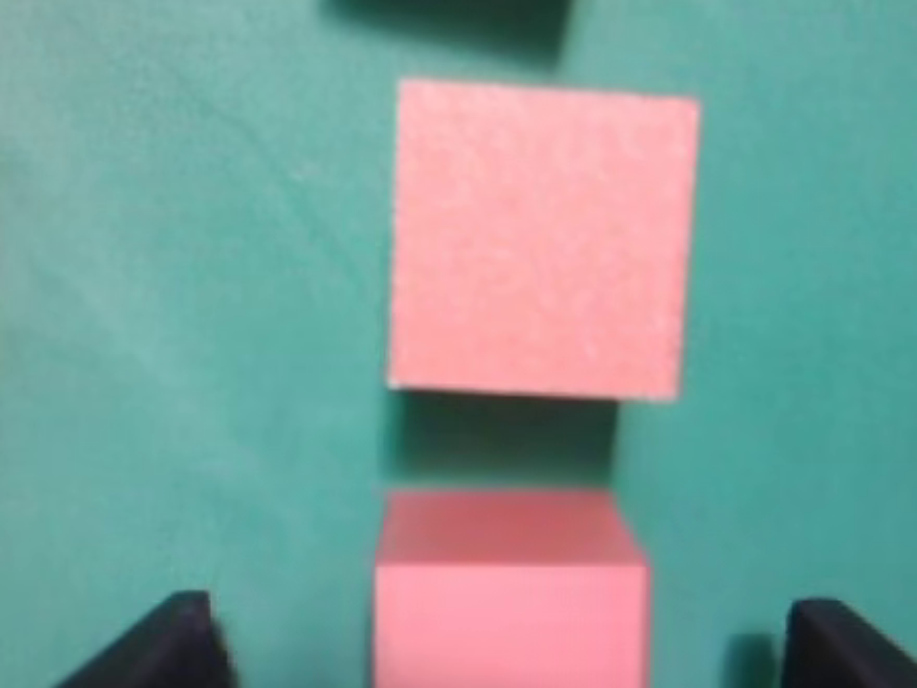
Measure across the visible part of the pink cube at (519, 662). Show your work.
Actual span ≈ 2.9 cm
Edges: (372, 662), (647, 662)
Span in pixels = 647 - 372 = 275 px
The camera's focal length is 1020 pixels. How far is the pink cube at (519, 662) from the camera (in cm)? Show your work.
Distance = focal length * actual span / span in pixels = 1020 * 2.9 / 275 = 10.8 cm
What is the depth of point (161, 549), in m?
0.134
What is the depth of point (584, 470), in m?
0.135
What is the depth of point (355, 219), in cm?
12.8
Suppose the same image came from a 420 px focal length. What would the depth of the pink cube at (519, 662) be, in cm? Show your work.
Distance = focal length * actual span / span in pixels = 420 * 2.9 / 275 = 4.4 cm
